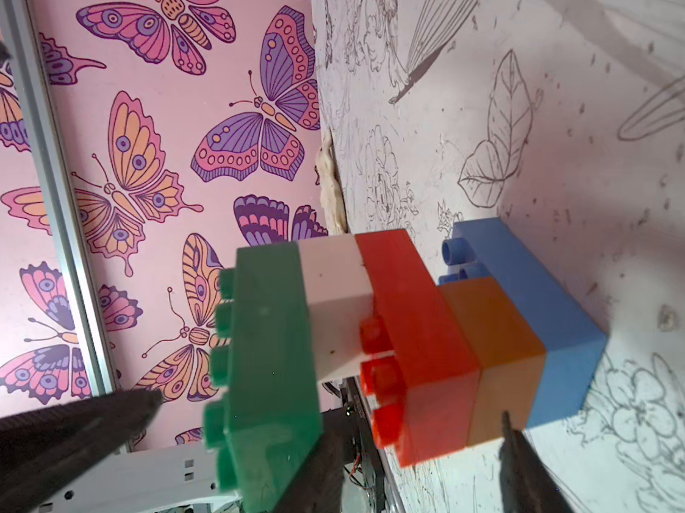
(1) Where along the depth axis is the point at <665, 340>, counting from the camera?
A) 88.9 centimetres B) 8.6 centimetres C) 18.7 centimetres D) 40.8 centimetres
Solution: B
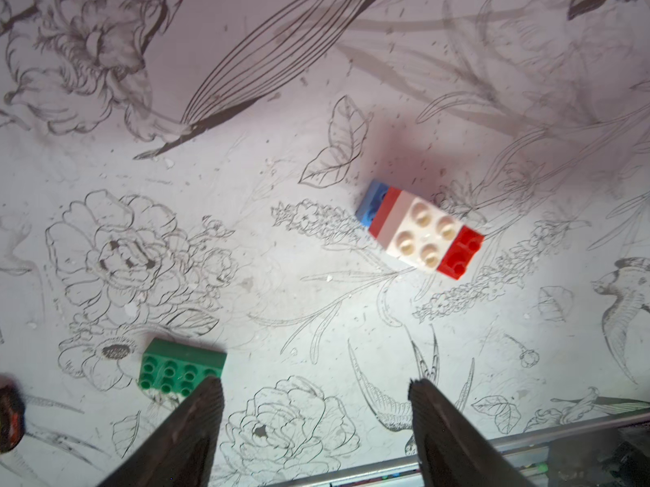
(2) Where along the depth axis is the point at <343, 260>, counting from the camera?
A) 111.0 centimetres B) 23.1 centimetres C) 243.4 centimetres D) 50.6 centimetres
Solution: B
